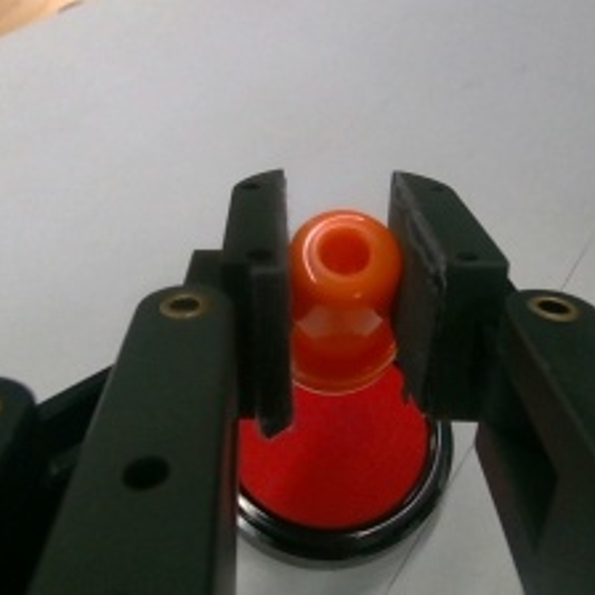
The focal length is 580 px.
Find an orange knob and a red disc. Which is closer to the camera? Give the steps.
Orange knob: pixel (346, 261), depth ~ 10.3 cm
Red disc: pixel (330, 476), depth ~ 14.6 cm
Depths: 10.3 < 14.6
Closer: orange knob
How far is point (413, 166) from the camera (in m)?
0.245
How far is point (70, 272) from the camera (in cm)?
20.0
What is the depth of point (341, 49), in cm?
30.4
